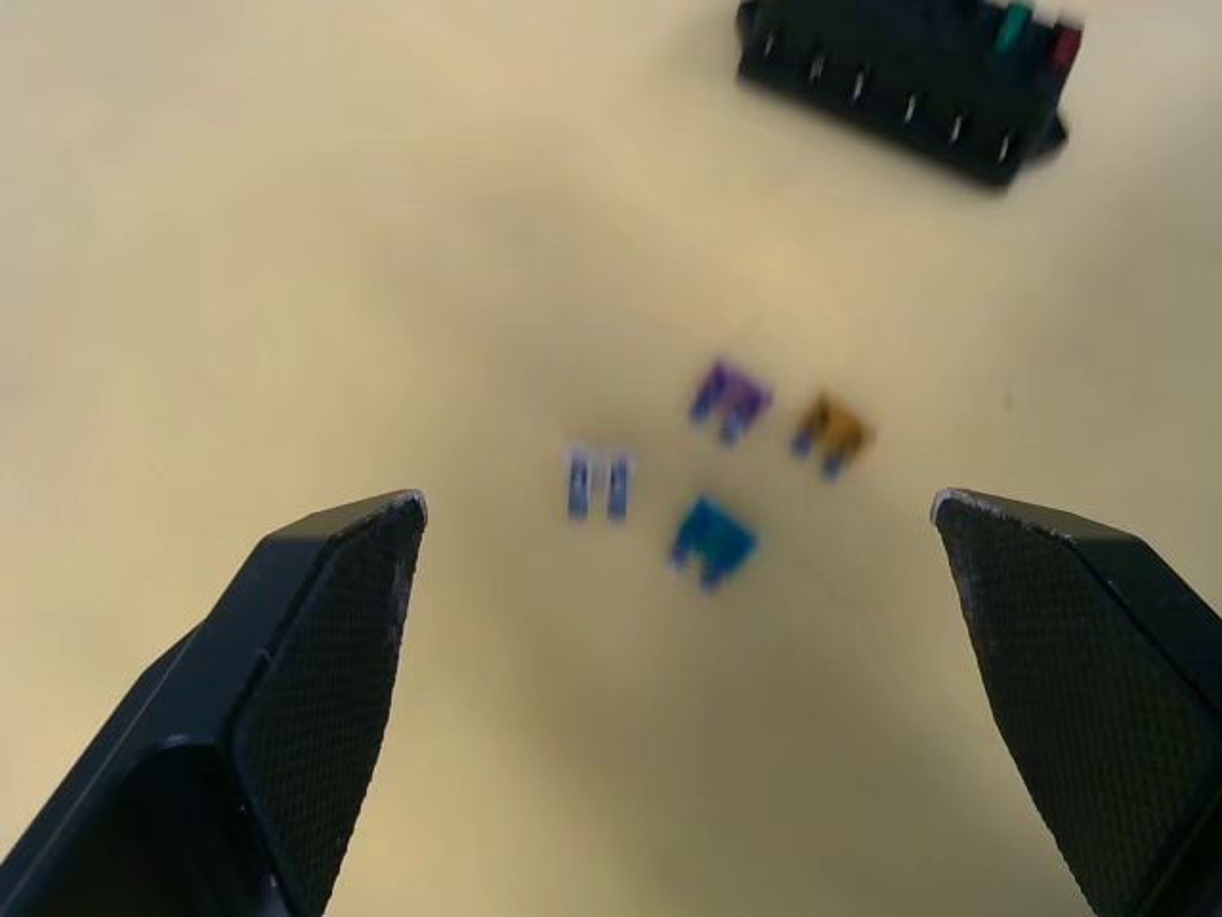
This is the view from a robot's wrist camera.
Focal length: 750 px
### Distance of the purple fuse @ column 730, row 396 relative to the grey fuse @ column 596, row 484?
around 1.7in

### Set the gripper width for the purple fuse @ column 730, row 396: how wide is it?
around 0.7in

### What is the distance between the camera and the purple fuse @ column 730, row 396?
around 8.0in

